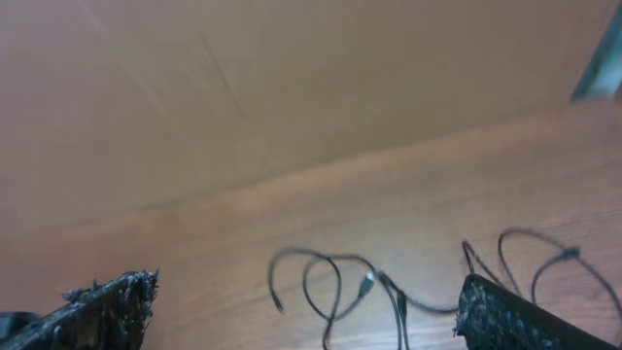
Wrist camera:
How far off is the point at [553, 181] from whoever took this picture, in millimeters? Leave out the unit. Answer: 567
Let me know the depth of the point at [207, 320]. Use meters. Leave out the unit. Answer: 0.59
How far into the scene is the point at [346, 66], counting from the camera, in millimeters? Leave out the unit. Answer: 560
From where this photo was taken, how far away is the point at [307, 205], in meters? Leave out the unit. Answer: 0.68
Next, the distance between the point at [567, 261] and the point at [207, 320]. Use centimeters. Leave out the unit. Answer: 62
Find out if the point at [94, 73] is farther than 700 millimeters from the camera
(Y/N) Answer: N
